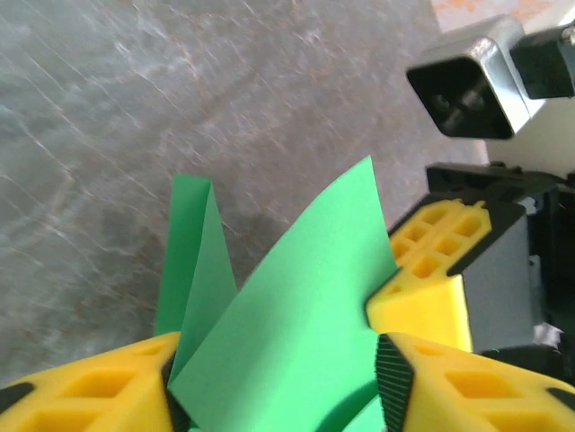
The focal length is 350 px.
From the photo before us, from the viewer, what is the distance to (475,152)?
0.54 meters

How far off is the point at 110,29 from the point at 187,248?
0.10 meters

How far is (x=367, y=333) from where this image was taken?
146 millimetres

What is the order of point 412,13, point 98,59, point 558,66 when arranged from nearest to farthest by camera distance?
point 558,66, point 98,59, point 412,13

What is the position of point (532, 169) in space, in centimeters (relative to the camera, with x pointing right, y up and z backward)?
(11.5, 2.2, -16.1)

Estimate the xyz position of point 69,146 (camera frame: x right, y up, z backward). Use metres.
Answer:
(-0.083, 0.027, -0.136)

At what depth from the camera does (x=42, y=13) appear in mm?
138

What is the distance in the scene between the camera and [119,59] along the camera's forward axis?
157mm

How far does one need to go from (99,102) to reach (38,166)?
38 mm

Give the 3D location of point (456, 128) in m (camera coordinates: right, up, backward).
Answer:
(0.078, 0.040, -0.157)

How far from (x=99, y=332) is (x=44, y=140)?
0.07 metres

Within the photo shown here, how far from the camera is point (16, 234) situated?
0.12m

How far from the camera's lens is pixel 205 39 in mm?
194

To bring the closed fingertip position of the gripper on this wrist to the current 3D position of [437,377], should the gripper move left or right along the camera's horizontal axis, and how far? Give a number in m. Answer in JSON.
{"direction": "right", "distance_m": 0.028}

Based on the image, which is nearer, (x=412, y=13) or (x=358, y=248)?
(x=358, y=248)

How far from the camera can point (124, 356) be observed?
0.246 ft

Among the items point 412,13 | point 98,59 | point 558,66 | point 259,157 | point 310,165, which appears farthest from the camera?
point 412,13

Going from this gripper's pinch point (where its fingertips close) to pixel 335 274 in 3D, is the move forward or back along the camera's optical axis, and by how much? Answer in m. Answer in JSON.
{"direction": "forward", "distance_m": 0.030}

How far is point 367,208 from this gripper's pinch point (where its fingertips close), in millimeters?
58

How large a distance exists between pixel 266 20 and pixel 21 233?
0.639ft

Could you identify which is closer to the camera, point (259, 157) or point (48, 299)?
point (48, 299)

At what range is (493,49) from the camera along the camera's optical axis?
0.12 metres

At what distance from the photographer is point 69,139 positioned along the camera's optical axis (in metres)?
0.14

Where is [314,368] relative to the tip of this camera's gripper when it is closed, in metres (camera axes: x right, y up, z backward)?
(0.010, -0.020, -0.034)

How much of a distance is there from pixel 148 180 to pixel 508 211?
148mm

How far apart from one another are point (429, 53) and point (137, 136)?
0.433 feet

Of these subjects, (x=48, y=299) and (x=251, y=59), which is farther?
(x=251, y=59)
